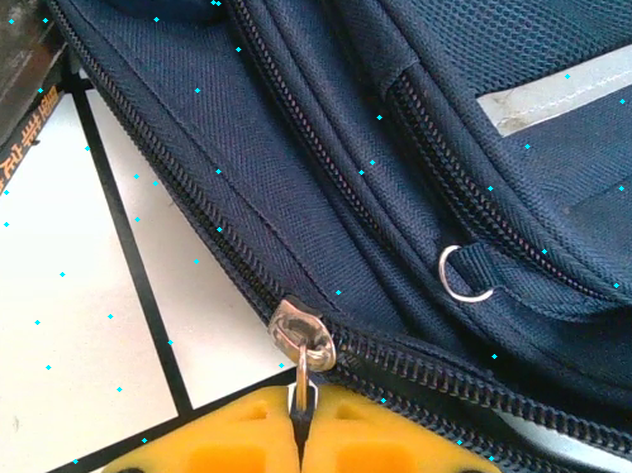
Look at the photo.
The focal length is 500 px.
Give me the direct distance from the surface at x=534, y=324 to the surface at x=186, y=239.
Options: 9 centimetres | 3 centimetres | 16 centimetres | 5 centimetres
9 centimetres
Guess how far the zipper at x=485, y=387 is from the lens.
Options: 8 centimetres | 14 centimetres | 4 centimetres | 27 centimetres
8 centimetres
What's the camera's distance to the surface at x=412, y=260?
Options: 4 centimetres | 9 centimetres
9 centimetres
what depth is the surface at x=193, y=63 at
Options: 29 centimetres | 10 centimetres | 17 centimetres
10 centimetres
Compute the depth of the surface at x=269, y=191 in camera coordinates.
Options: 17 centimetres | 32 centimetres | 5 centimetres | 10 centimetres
10 centimetres
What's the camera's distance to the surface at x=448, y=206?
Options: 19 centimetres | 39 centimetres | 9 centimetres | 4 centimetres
9 centimetres
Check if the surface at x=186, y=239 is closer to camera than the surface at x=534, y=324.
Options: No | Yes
No
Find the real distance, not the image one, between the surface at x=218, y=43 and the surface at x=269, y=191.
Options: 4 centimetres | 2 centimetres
4 centimetres
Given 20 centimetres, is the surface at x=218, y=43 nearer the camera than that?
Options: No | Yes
Yes
